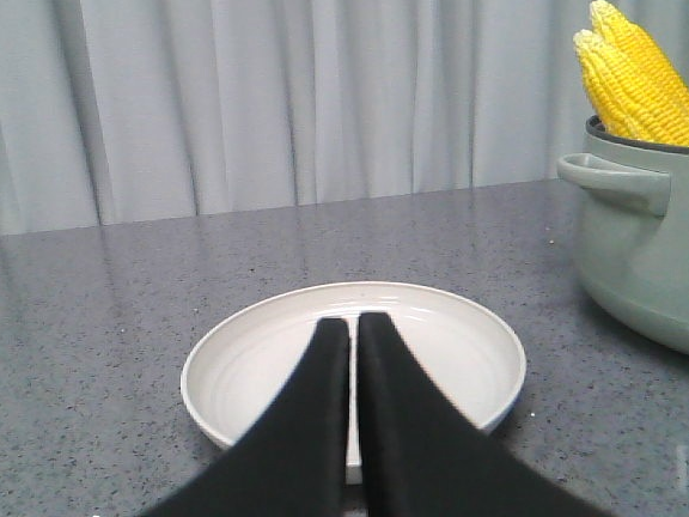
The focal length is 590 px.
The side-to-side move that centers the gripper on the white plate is 5.5 centimeters to the left.
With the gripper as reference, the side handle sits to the right.
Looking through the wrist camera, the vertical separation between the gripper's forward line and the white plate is 16.1 centimeters down.
